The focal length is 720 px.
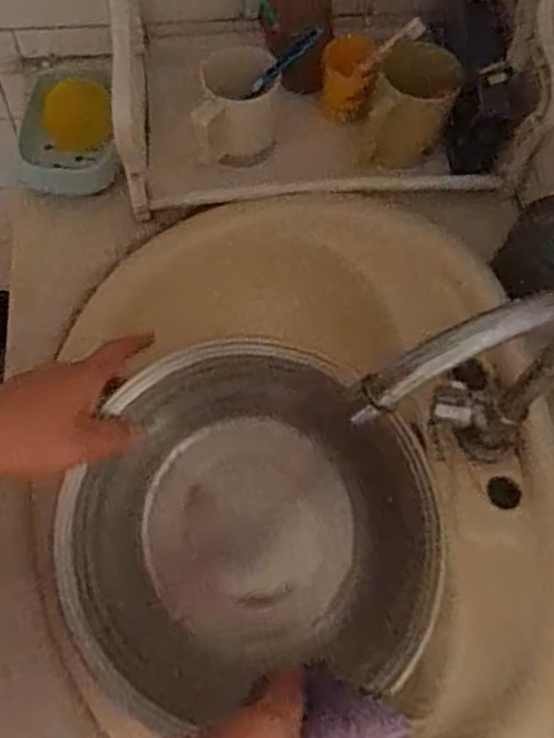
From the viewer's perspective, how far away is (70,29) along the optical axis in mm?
739

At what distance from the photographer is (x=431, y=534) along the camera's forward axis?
461 millimetres

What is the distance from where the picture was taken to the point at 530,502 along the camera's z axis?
0.618 m

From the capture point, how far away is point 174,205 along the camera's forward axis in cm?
70.3

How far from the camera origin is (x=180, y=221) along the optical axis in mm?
705

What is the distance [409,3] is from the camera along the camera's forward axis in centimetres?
73.9

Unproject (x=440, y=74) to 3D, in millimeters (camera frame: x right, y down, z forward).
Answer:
(156, -287, 664)

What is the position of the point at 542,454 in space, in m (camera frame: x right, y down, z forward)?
(0.217, 0.062, 0.630)

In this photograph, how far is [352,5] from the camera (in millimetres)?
741

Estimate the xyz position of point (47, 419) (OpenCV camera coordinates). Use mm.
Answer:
(-131, 25, 410)

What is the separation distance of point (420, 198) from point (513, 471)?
10.49 inches

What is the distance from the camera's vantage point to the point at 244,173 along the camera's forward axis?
2.372 ft

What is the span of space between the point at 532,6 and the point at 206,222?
1.190ft

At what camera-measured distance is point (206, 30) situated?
29.80 inches

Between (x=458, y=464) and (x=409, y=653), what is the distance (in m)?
0.213
